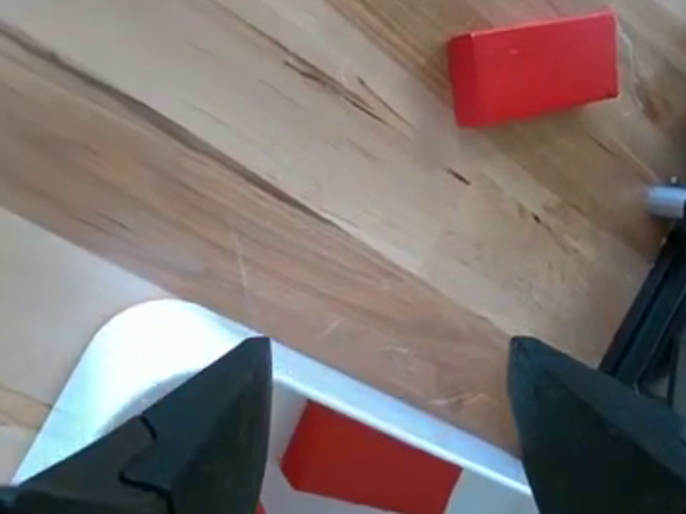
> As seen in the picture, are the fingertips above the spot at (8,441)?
yes
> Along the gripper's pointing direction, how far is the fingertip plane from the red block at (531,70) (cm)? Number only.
12.4
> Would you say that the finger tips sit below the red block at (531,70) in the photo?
yes
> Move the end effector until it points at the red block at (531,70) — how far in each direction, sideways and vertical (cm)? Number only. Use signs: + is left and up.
(-5.5, +4.1)
